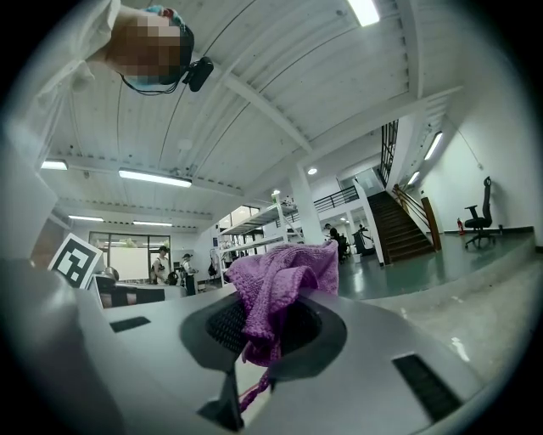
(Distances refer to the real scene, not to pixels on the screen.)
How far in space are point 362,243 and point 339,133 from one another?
4.49m

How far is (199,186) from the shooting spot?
234.9 cm

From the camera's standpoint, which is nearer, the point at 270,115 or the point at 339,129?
the point at 270,115

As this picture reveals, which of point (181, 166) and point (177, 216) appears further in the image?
point (177, 216)

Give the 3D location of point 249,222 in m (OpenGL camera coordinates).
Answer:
(-0.366, -0.058, -2.377)

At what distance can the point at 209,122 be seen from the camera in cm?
133.2

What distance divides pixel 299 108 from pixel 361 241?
5.12 metres

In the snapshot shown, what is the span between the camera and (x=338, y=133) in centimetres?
161.7

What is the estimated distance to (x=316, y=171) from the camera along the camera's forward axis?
6.59 meters

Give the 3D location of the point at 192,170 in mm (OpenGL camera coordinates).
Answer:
(-1437, 908, -2089)

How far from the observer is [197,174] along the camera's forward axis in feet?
7.35

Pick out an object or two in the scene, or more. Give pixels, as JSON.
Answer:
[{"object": "cloth", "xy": [280, 293]}]

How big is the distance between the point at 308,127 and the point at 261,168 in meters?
1.19

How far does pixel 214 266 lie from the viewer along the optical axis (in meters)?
5.08

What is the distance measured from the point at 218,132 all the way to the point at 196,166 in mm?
862

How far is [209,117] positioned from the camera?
1270mm

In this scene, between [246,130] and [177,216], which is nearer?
[246,130]

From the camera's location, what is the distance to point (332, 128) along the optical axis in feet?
5.50
